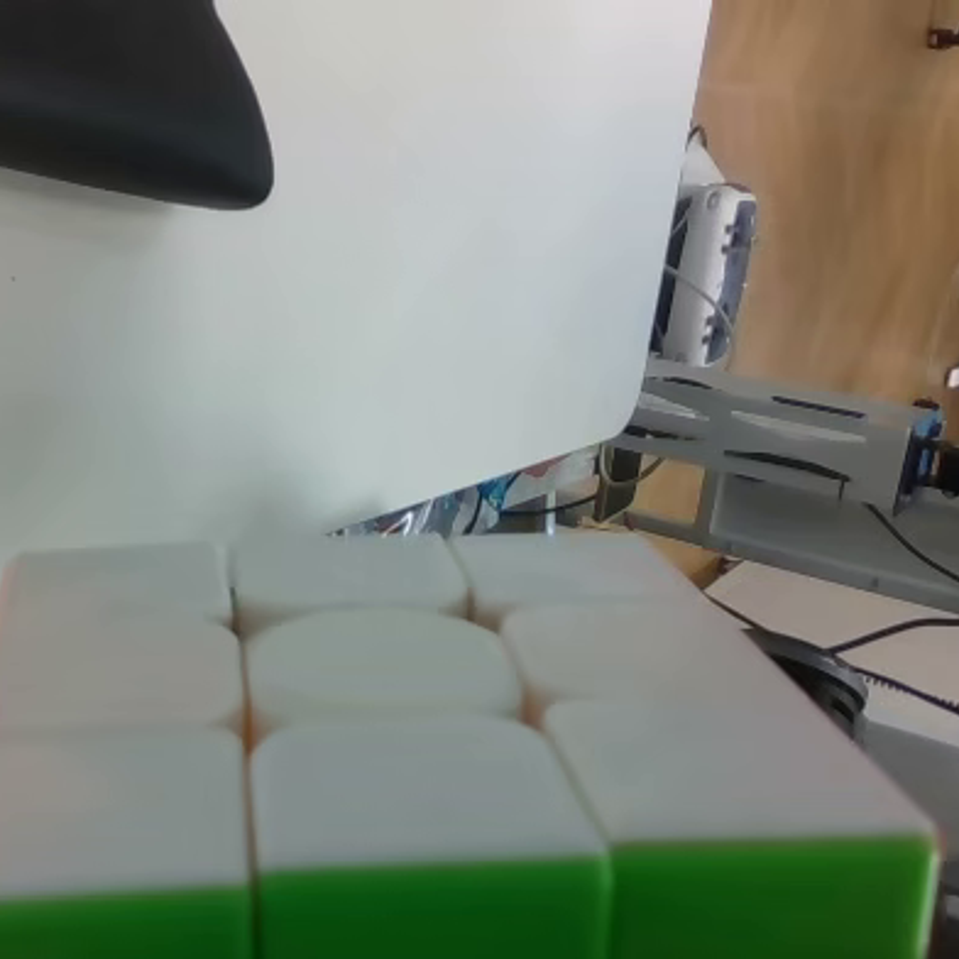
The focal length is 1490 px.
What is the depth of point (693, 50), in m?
0.787
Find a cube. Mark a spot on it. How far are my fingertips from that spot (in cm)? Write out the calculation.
Where the fingertips would meet: at (373, 937), depth: about 12.0 cm
Cube: at (431, 862), depth: about 7.4 cm
Ahead = object depth - fingertip depth = 7.4 - 12.0 = -4.6 cm
Right of the fingertips: about 0.2 cm
Down from the fingertips: about -1.4 cm
Total distance = sqrt(ahead^2 + right^2 + down^2) = sqrt((-4.6)^2 + 0.2^2 + (-1.4)^2) = 4.8 cm
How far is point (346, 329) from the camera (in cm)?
57.1
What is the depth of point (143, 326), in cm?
46.9
